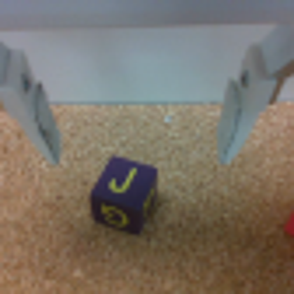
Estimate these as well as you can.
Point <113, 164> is 3.5 cm above the table.
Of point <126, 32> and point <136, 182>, point <136, 182> is lower.
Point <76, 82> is 2.1 cm above the table.
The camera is 23.2 cm above the table.
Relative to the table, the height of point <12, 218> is 0.0 cm.
